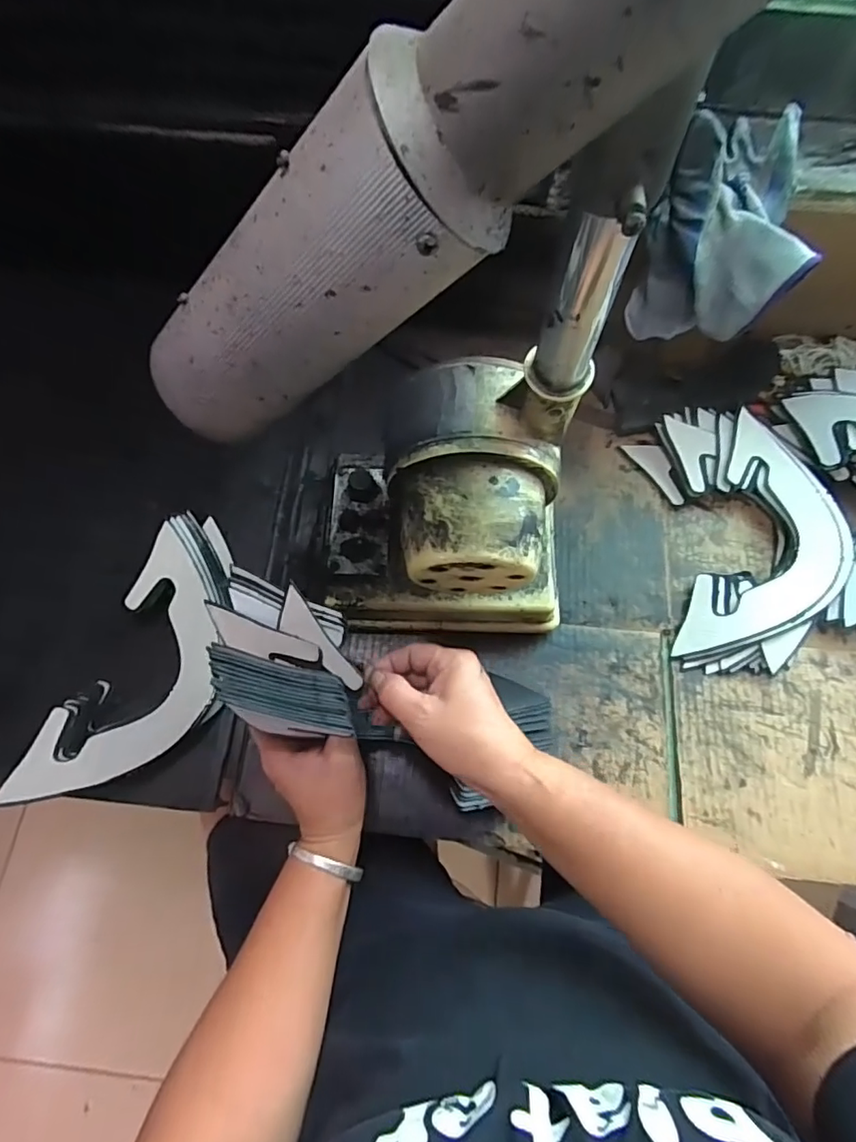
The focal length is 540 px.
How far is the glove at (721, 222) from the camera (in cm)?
46.1
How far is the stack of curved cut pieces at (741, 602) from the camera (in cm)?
53.6
